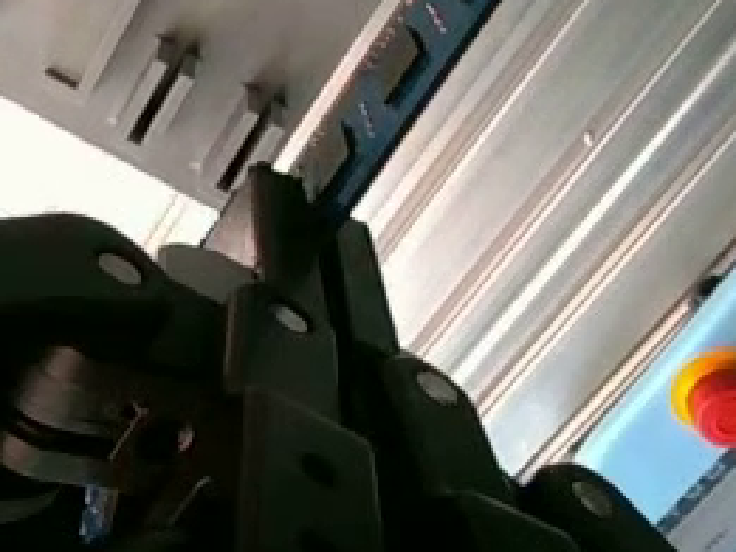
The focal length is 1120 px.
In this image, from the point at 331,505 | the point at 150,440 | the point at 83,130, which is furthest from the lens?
the point at 83,130

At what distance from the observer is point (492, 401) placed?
48.7 cm

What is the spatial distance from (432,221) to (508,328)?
0.195 feet

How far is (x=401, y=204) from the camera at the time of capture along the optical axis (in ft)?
1.44

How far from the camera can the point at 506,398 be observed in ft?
1.60

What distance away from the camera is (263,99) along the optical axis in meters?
0.41

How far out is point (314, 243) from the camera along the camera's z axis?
0.498 feet

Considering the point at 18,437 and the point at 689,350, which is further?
the point at 689,350

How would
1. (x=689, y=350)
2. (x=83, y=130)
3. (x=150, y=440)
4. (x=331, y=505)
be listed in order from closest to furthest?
1. (x=331, y=505)
2. (x=150, y=440)
3. (x=83, y=130)
4. (x=689, y=350)

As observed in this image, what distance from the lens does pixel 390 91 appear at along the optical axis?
6.27 inches

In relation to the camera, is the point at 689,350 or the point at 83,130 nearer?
the point at 83,130

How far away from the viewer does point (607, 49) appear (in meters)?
0.42

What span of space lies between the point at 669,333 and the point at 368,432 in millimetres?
371

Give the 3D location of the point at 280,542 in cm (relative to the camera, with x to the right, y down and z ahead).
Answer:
(-0.7, 2.1, 8.5)

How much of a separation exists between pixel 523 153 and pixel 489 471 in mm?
322

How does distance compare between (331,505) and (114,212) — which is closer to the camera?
(331,505)

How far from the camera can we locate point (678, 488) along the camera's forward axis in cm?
47.3

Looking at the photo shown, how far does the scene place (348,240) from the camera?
158 millimetres

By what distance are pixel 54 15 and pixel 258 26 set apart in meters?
0.07

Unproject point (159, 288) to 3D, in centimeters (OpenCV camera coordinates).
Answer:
(-2.2, 0.1, 11.8)

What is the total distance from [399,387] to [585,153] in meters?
0.32

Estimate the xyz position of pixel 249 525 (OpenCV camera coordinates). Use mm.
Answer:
(-9, 19, 86)

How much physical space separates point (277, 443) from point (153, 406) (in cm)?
2.2
